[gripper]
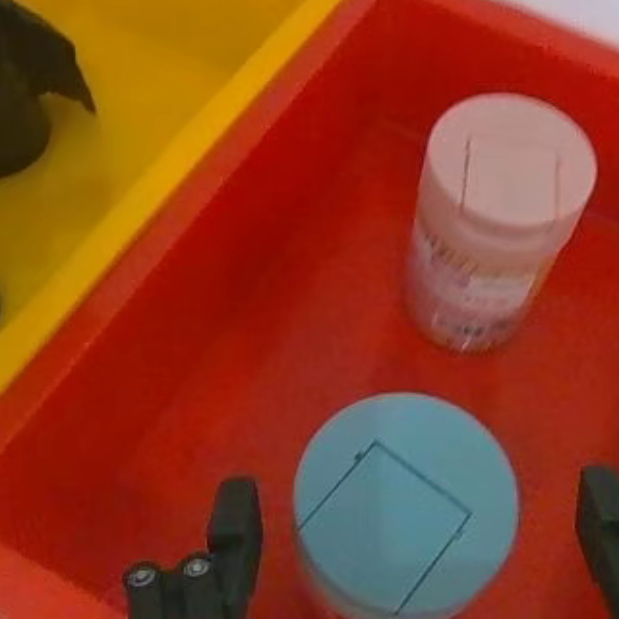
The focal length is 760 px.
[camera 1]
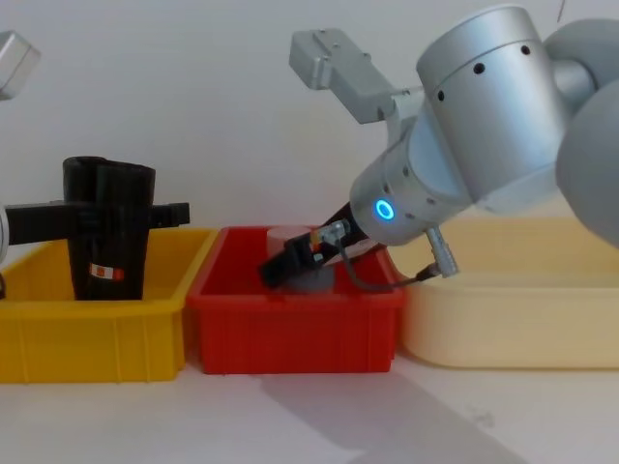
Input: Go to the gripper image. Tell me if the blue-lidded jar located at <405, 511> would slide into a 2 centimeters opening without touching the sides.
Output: no
